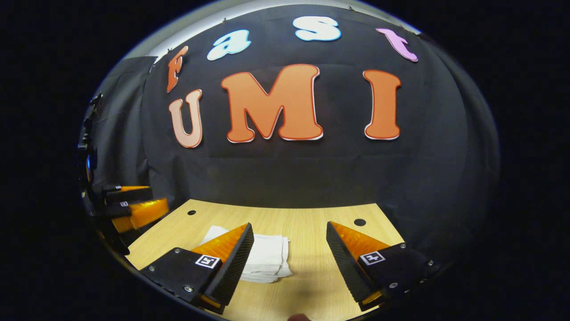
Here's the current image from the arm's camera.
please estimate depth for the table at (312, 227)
About 516 mm.
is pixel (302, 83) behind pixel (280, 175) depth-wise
No.
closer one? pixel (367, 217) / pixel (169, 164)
Pixel (367, 217).
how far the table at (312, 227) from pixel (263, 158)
About 378 mm.
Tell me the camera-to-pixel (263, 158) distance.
About 569 mm.
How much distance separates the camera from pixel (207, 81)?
About 448 mm.
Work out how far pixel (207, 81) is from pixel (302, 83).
About 407 mm.
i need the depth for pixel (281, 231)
About 510 mm.
